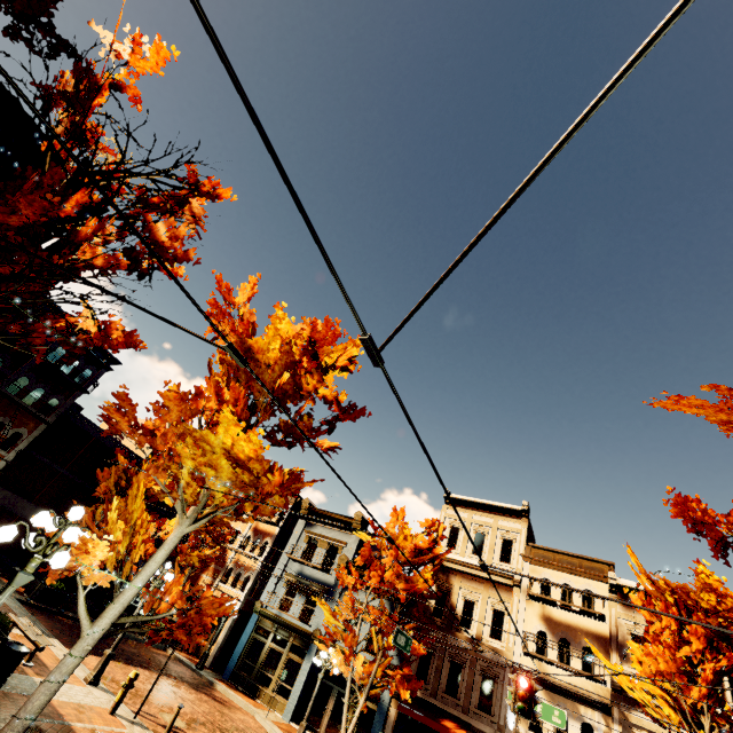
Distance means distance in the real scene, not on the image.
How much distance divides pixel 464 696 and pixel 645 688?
7722 mm

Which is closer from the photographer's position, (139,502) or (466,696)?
(139,502)

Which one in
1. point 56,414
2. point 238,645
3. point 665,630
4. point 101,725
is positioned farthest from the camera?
point 238,645

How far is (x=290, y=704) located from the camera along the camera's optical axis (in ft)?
65.4

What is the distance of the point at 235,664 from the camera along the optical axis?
22547mm

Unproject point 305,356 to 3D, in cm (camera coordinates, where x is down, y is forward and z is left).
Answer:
(-24, 891, 149)

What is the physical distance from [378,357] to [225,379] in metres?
7.60

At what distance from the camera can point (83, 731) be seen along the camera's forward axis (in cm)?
877

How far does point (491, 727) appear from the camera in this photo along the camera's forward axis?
1652cm

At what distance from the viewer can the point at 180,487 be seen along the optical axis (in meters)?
7.64

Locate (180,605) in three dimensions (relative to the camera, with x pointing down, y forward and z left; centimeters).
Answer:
(520, 798, 405)

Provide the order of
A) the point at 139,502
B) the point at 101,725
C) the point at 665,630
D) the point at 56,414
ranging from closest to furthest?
the point at 139,502 < the point at 101,725 < the point at 665,630 < the point at 56,414

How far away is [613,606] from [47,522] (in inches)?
895

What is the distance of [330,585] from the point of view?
78.7 ft

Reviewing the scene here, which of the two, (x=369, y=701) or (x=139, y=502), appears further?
(x=369, y=701)

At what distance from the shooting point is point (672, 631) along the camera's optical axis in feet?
40.0

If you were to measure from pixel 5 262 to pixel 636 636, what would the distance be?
25.3 metres

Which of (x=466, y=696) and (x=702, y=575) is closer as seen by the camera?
(x=702, y=575)

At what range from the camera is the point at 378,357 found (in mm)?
2318

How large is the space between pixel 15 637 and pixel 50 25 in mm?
17296

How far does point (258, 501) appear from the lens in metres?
7.23

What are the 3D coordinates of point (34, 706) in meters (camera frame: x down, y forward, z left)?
(5.66, 6.11, 5.53)

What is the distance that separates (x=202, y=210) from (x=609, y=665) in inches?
820
